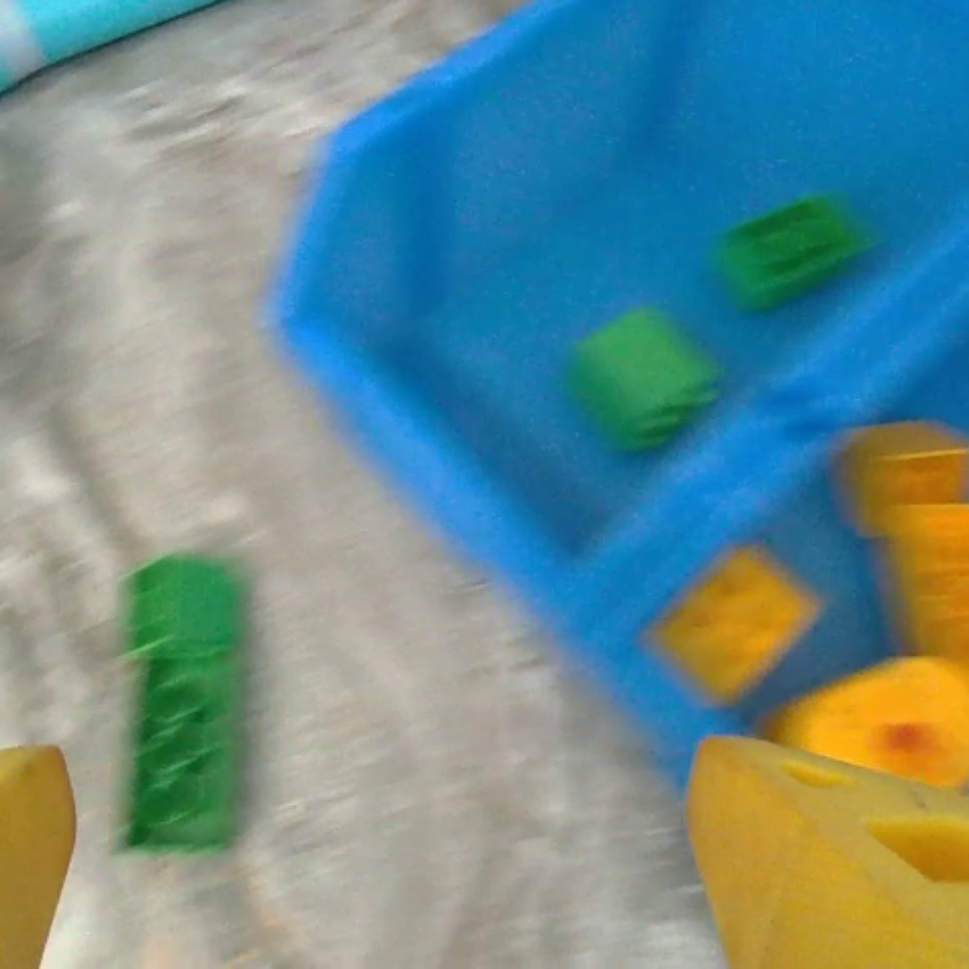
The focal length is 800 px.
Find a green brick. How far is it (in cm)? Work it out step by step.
Location: (182, 700)
Edges: (183, 851), (187, 555)
Span in the image = √((187 − 183)² + (851 − 555)²) = 296 px
Real span ≈ 9.5 cm
Depth = focal length × real span / span in the image = 800 × 9.5 / 296 = 25.7 cm
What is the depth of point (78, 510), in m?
0.318
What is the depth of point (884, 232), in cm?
31.6
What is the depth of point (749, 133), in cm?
33.9
